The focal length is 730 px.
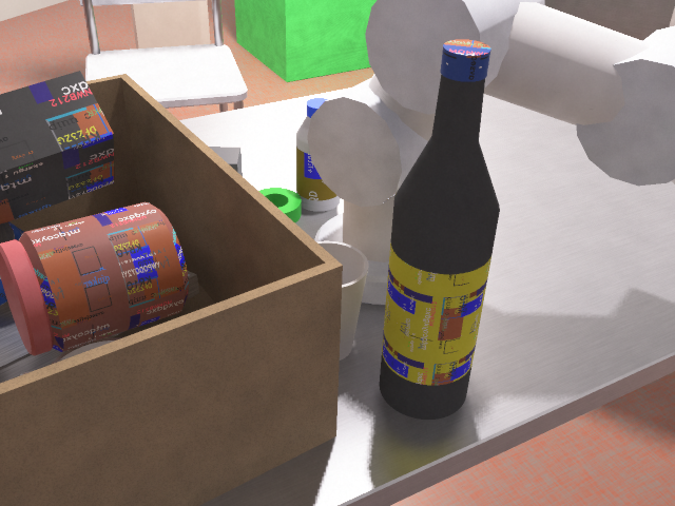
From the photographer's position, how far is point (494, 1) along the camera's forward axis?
544 millimetres

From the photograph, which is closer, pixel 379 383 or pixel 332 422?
pixel 332 422

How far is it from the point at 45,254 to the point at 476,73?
0.306 meters

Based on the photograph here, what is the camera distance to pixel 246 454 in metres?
0.530

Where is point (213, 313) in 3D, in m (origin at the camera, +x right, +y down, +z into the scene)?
(-0.075, 0.037, 0.443)

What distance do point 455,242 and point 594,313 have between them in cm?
28.9

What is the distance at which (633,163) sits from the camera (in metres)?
0.592

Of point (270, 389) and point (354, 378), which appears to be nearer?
point (270, 389)

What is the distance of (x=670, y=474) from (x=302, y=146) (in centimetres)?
120.2

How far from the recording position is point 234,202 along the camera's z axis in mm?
592

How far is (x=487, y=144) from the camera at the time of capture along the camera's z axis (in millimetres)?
1022

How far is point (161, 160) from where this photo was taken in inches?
28.26

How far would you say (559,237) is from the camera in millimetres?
832

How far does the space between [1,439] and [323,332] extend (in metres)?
0.212

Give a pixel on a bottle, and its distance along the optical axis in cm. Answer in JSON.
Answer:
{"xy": [441, 250], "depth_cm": 50.4}

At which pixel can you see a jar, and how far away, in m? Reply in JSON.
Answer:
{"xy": [93, 277], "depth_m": 0.495}

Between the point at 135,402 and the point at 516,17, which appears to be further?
the point at 516,17

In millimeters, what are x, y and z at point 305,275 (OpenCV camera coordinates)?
(-21, 15, 477)

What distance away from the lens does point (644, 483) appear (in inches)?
60.30
